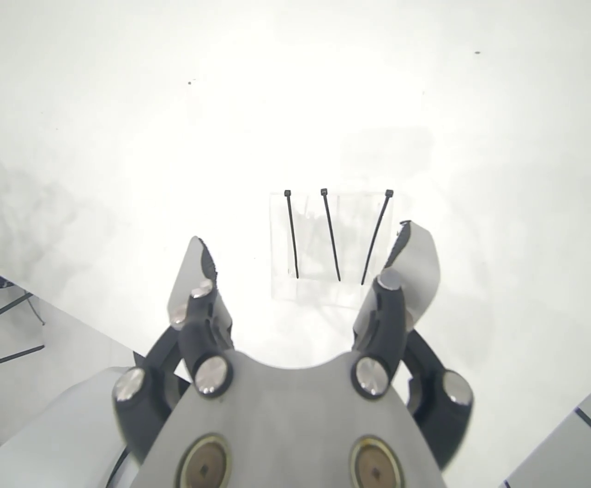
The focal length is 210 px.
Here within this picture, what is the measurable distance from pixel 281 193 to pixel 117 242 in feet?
0.78

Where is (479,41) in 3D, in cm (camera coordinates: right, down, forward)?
(11.8, -13.0, 14.3)

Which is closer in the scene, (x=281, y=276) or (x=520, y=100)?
(x=520, y=100)

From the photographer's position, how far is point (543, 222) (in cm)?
15.7

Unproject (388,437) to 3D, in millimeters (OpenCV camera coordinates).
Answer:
(19, 49, 49)

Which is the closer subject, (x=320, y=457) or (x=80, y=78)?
(x=320, y=457)

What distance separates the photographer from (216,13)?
180mm

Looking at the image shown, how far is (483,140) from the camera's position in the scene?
0.509ft

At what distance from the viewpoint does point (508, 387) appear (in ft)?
0.63

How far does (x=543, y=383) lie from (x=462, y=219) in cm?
16.9

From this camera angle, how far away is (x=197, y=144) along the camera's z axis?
0.700ft

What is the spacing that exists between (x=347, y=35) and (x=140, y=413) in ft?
0.80

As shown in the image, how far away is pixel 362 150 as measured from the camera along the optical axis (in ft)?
0.58

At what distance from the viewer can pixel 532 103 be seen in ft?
0.47

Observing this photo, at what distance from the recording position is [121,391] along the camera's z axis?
64 mm

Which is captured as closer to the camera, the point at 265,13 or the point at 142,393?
the point at 142,393

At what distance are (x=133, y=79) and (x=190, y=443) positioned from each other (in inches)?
12.02

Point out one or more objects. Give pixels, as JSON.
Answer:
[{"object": "clear rectangular sheet", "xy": [283, 288]}]
